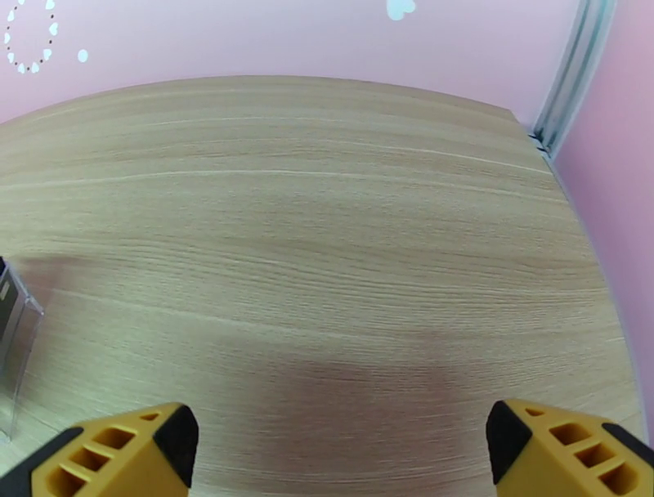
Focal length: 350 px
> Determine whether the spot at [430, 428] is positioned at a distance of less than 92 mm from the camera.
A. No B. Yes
A.
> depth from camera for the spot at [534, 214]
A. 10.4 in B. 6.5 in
A.
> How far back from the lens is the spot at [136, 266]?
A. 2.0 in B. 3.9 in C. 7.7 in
C.
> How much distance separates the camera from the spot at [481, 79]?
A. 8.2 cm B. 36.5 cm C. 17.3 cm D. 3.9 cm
B.
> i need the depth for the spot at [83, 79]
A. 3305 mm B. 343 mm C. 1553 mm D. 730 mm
B.
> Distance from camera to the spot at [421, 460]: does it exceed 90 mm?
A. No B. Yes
B.
